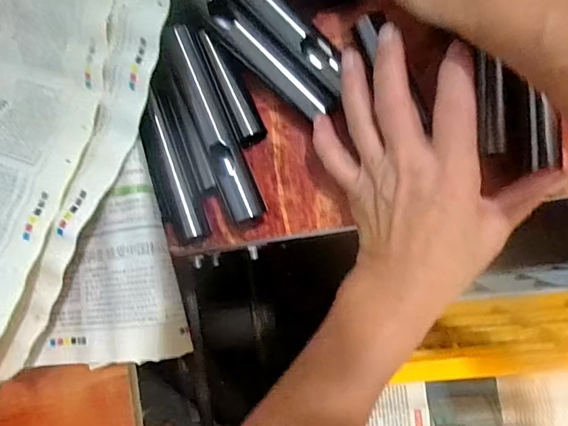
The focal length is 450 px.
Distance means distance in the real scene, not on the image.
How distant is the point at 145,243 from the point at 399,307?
16.3 cm

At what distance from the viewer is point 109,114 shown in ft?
0.965

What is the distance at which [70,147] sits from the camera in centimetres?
29.3

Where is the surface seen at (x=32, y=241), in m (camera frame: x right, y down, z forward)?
(-0.159, 0.018, 0.284)

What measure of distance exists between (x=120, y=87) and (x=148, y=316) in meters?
0.148

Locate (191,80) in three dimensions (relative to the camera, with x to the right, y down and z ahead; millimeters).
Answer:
(-63, -90, 306)

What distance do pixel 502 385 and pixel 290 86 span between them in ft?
1.156

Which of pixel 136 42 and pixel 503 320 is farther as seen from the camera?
pixel 503 320

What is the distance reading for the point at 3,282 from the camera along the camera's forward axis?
28.1 cm

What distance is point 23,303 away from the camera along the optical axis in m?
0.285

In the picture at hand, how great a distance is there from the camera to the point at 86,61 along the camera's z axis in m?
0.290

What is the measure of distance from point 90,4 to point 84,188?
117 millimetres

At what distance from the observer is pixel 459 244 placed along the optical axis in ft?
0.833

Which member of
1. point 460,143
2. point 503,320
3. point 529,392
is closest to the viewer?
point 460,143

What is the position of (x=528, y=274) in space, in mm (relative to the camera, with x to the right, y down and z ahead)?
(434, 110, 795)

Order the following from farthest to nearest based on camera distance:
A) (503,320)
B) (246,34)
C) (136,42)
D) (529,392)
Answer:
(503,320)
(529,392)
(246,34)
(136,42)

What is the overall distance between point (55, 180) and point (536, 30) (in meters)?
0.280

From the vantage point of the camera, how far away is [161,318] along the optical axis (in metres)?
0.286

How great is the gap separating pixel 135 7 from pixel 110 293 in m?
0.182

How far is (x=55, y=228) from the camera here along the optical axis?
0.286 meters

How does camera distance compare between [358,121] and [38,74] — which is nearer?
[358,121]

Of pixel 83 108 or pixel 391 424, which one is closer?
pixel 83 108

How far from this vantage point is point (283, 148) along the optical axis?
335 mm
